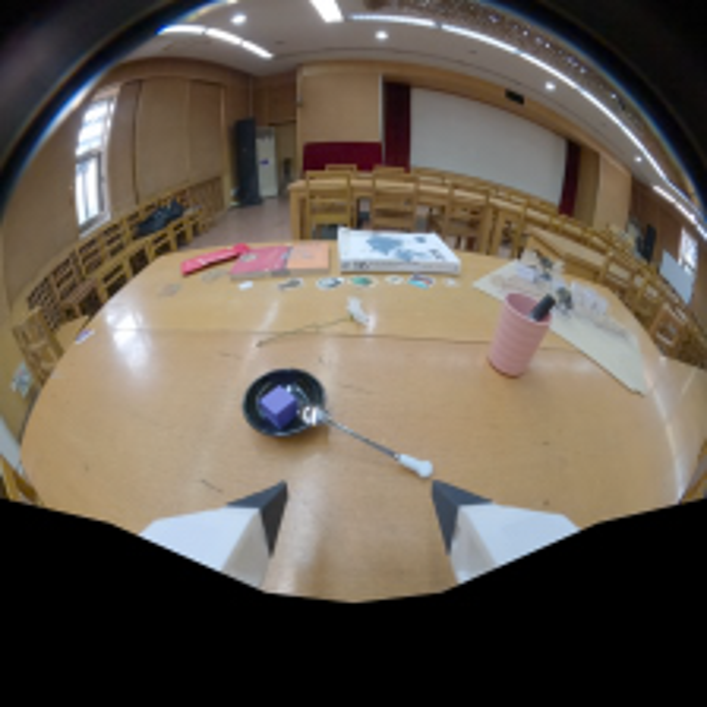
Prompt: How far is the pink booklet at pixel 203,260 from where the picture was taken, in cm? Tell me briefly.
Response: Somewhere near 65.0 centimetres.

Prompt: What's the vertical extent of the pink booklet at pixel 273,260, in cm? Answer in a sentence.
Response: I'd say 1.7 centimetres.

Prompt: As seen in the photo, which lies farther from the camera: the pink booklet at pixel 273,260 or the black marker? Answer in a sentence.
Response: The pink booklet is further away.

